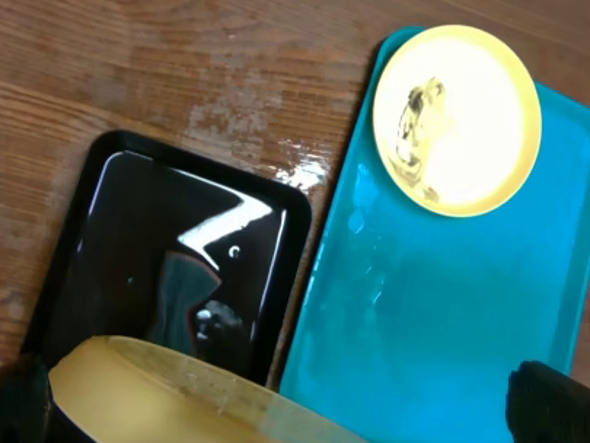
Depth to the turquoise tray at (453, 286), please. 484 millimetres
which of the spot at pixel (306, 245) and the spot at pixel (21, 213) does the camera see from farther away The spot at pixel (306, 245)
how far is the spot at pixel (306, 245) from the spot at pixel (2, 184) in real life 259 millimetres
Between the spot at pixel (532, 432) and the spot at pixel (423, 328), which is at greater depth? The spot at pixel (423, 328)
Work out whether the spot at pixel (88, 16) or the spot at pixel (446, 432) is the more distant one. The spot at pixel (446, 432)
